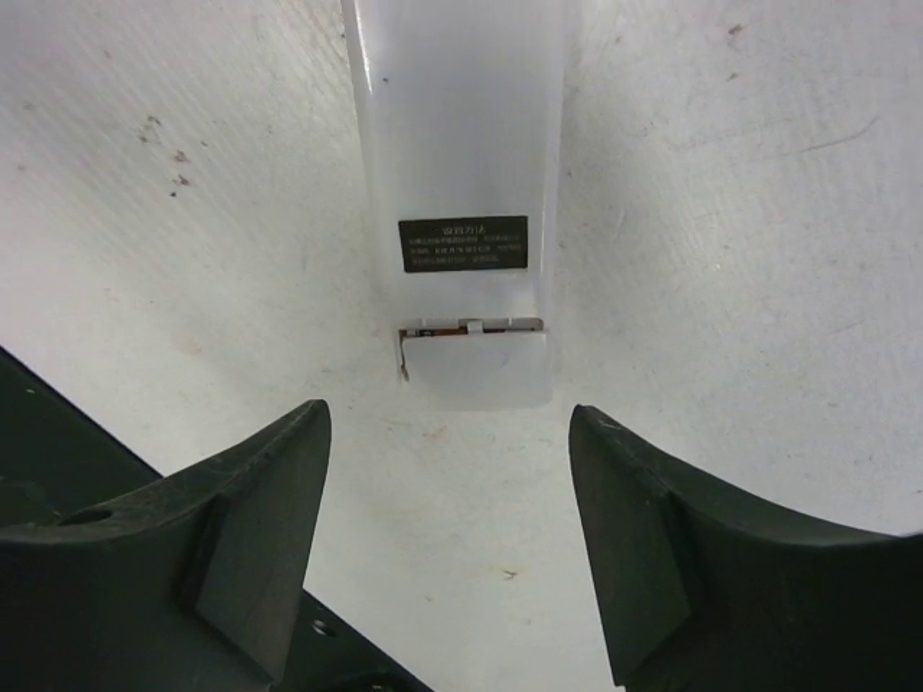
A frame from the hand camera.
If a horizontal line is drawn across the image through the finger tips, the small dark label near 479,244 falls above it.
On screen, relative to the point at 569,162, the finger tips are lower.
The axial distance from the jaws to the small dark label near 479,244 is 0.05 metres.
